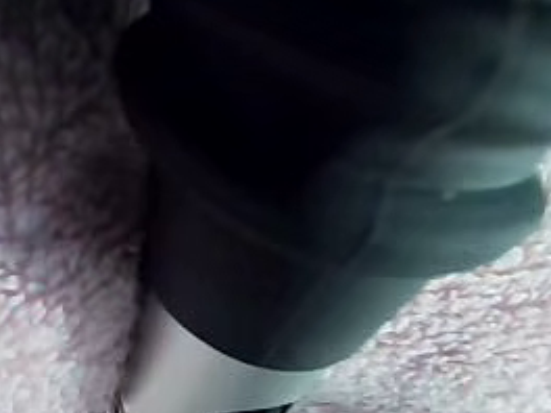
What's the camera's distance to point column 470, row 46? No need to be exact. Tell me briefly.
Close to 6cm.
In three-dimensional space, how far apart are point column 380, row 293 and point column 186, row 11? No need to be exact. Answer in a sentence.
The distance is about 4cm.
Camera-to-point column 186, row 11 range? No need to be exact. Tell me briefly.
Close to 7cm.
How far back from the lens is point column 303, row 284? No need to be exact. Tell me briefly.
Estimated at 8cm.
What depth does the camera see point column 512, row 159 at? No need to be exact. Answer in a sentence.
It's about 8cm away.
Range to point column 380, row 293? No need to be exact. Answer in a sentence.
The depth is 8cm.
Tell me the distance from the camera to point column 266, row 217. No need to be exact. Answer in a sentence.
I'd estimate 8cm.
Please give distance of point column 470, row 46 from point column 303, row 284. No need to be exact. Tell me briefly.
~3cm
